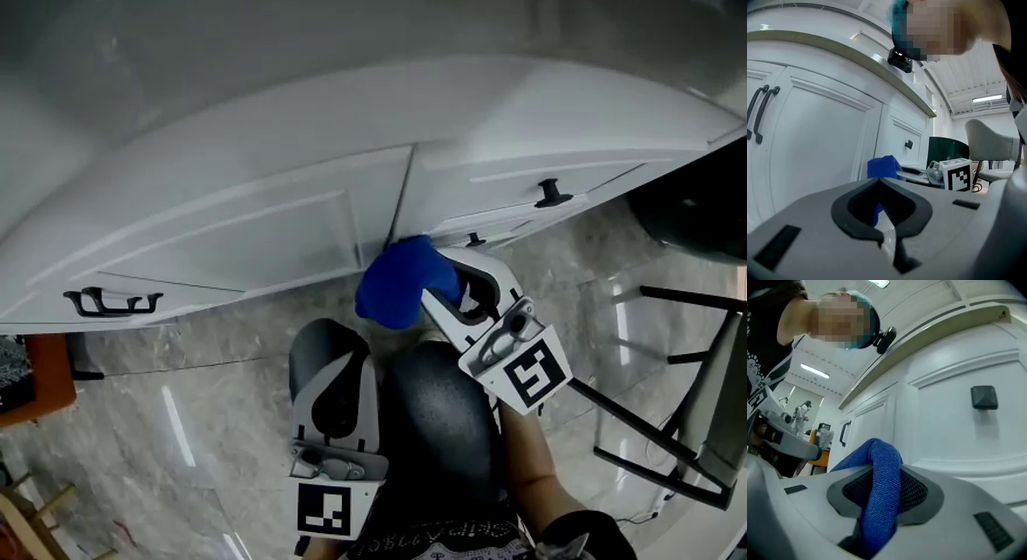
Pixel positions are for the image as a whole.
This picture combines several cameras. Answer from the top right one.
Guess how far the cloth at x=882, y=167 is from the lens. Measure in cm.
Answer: Depth: 16.2 centimetres.
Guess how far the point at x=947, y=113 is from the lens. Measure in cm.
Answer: Depth: 288.1 centimetres.
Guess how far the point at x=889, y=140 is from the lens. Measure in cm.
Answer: Depth: 26.5 centimetres.
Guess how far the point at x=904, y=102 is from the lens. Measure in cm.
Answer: Depth: 32.6 centimetres.
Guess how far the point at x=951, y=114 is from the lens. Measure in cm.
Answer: Depth: 337.3 centimetres.
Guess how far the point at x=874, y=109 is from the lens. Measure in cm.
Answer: Depth: 23.0 centimetres.
